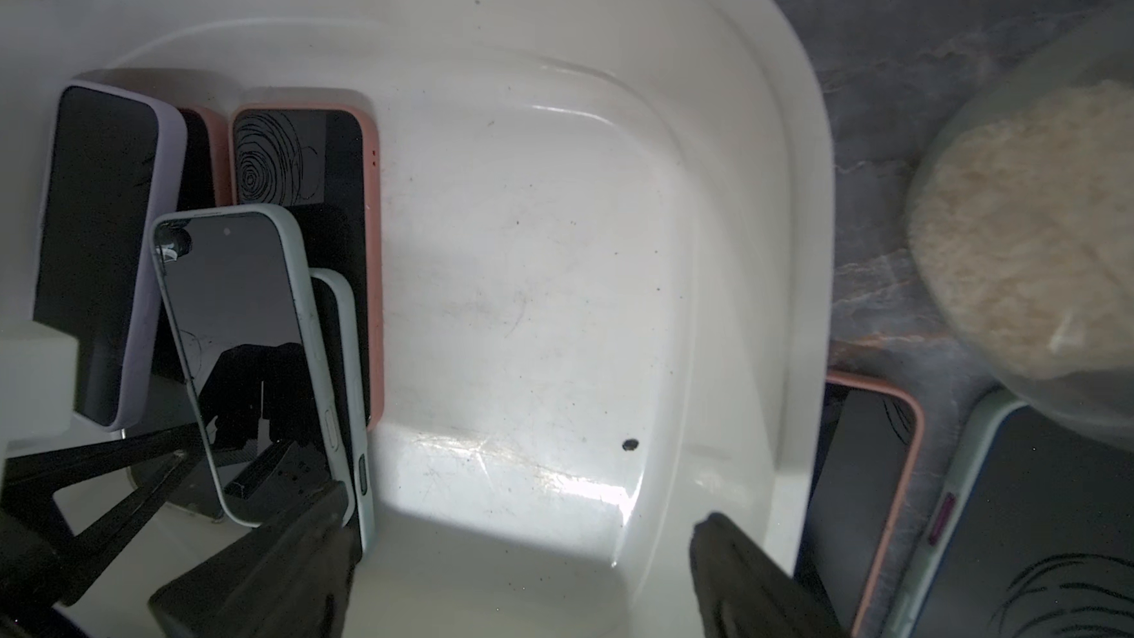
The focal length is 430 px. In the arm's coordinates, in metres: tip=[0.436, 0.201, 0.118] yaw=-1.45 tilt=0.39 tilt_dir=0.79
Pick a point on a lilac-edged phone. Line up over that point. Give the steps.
Lilac-edged phone: pixel (119, 135)
Going straight down, the gripper lands at: (584, 374)
Gap right in the image ≈ -0.215 m
Gap up in the image ≈ 0.099 m
Image right, in the arm's axes = (cos(yaw), sin(yaw)) = (cos(-1.45), sin(-1.45)) = (0.121, -0.993)
Image up, in the arm's axes = (-sin(yaw), cos(yaw)) = (0.993, 0.121)
Move = gap right * image right + gap up * image up = -0.215 * (0.121, -0.993) + 0.099 * (0.993, 0.121) = (0.072, 0.225) m
Target = tip + move = (0.436, 0.201) + (0.072, 0.225) = (0.508, 0.426) m
Distance to move = sqrt(0.072^2 + 0.225^2) = 0.236 m
Lined up already (within 0.02 m)? 0.236 >= 0.02, so no
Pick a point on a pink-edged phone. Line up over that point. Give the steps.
Pink-edged phone: pixel (304, 152)
Going straight down, the gripper lands at: (584, 374)
Gap right in the image ≈ -0.128 m
Gap up in the image ≈ 0.091 m
Image right, in the arm's axes = (cos(yaw), sin(yaw)) = (cos(-1.45), sin(-1.45)) = (0.121, -0.993)
Image up, in the arm's axes = (-sin(yaw), cos(yaw)) = (0.993, 0.121)
Move = gap right * image right + gap up * image up = -0.128 * (0.121, -0.993) + 0.091 * (0.993, 0.121) = (0.075, 0.138) m
Target = tip + move = (0.436, 0.201) + (0.075, 0.138) = (0.511, 0.339) m
Distance to move = sqrt(0.075^2 + 0.138^2) = 0.157 m
Lined up already (within 0.02 m)? 0.157 >= 0.02, so no
